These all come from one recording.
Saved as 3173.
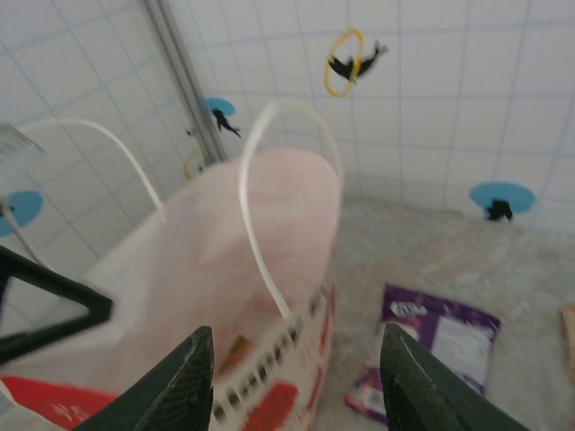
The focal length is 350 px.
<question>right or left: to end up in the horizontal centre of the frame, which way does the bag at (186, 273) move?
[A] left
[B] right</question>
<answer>B</answer>
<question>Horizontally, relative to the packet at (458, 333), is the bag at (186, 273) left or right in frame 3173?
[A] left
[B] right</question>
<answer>A</answer>
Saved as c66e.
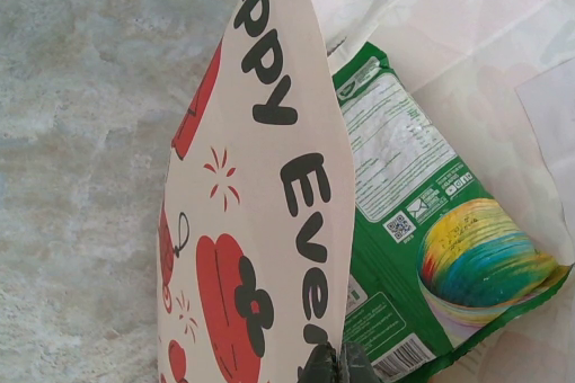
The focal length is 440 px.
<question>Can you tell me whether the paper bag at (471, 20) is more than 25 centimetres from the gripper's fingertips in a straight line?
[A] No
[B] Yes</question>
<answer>A</answer>
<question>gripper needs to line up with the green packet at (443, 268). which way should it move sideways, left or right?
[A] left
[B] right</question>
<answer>B</answer>
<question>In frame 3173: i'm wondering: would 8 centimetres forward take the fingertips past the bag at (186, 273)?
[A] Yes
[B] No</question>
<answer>B</answer>
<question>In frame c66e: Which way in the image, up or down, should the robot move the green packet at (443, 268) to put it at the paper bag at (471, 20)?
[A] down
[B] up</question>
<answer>B</answer>
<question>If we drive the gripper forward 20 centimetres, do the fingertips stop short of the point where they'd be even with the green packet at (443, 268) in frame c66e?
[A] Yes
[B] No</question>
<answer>B</answer>
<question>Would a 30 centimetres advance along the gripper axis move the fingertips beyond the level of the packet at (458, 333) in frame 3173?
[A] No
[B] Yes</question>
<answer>B</answer>
